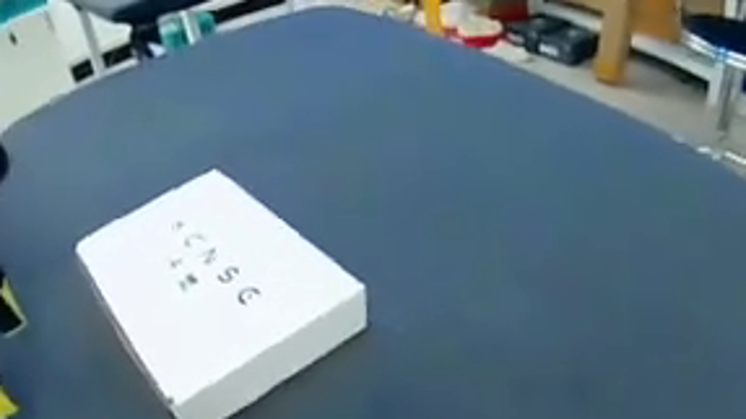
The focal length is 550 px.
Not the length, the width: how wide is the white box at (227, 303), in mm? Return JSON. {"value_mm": 142}
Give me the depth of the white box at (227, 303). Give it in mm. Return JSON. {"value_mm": 356}
